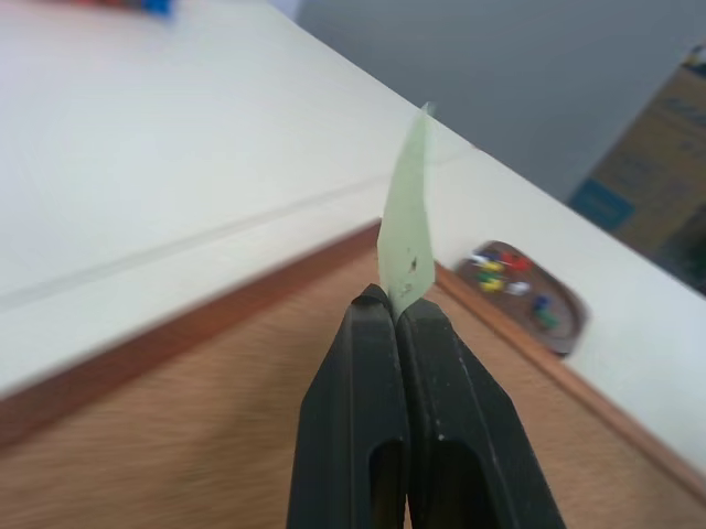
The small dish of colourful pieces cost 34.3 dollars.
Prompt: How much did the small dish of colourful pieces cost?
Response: The small dish of colourful pieces cost 34.3 dollars.

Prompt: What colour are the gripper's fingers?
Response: The gripper's fingers are black.

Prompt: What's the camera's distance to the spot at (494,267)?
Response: I'd say 29.5 cm.

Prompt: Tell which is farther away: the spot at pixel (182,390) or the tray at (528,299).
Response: I think the tray at (528,299).

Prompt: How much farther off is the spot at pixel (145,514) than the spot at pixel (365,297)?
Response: Around 4.4 cm deeper.

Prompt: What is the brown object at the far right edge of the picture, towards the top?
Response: It looks like a cardboard box with a blue patch on it.

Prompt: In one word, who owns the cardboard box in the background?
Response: Unknown

